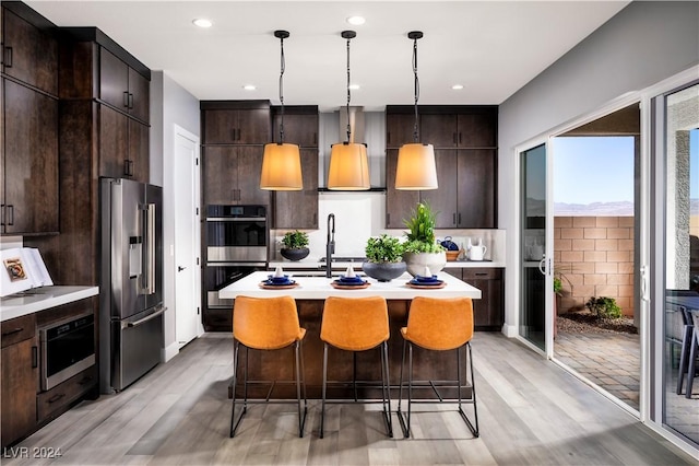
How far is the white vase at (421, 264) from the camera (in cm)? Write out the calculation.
Edge pixels: (404, 261), (446, 259)
Physical size ≈ 33.7 cm
Size in pixels = √((446 − 404)² + (261 − 259)²) = 42 px
Focal length ≈ 500 px
Distance from the camera = focal length × physical size ÷ size in pixels = 500 × 33.7 ÷ 42 = 401.2 cm
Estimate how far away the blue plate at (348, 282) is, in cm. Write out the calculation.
Edge pixels: (333, 284), (367, 281)
Physical size ≈ 25.4 cm
Size in pixels = √((367 − 333)² + (284 − 281)²) = 34 px
Distance from the camera = focal length × physical size ÷ size in pixels = 500 × 25.4 ÷ 34 = 373.5 cm
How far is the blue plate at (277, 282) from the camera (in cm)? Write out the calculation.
Edge pixels: (261, 283), (295, 281)
Physical size ≈ 25.3 cm
Size in pixels = √((295 − 261)² + (283 − 281)²) = 34 px
Distance from the camera = focal length × physical size ÷ size in pixels = 500 × 25.3 ÷ 34 = 372.1 cm
